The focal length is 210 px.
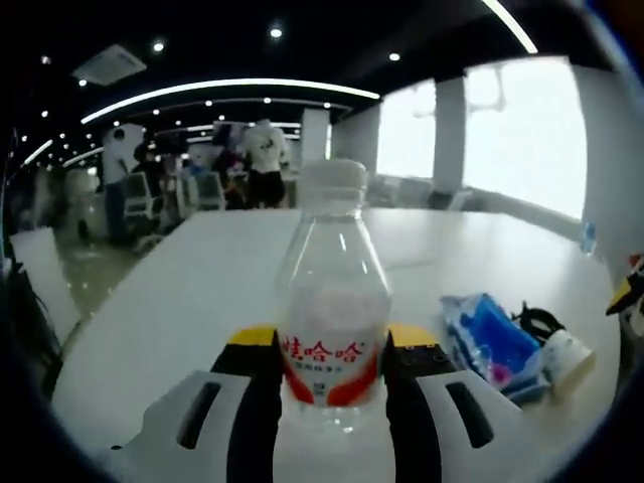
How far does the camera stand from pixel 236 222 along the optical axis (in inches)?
27.23

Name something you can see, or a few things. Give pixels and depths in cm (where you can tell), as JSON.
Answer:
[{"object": "blue tissue packet", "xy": [487, 337], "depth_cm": 18.1}, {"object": "white roll", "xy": [567, 353]}, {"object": "clear plastic water bottle", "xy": [332, 302]}, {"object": "white table", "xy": [181, 302], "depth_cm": 26.2}]

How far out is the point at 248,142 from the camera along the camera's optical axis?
227.2cm

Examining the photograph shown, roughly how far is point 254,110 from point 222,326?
19.650ft

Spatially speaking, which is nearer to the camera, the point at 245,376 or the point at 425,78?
the point at 245,376

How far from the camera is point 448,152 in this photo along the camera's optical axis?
2.598 meters

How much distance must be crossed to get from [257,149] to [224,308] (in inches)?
94.73

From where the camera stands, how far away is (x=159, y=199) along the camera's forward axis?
6.129ft

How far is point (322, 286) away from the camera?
0.275ft

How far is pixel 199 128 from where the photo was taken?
4090 millimetres

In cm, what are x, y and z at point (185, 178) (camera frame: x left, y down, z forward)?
(222.9, -87.4, 265.2)

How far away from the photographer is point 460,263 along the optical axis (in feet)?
1.531

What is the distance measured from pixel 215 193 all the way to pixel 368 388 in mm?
2467

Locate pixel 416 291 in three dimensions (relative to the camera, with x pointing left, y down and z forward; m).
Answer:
(-0.151, 0.099, 0.349)

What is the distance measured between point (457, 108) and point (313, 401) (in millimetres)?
3389

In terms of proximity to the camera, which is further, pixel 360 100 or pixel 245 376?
pixel 360 100

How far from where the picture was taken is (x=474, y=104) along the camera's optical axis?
1992mm

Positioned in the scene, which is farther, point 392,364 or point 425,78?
point 425,78
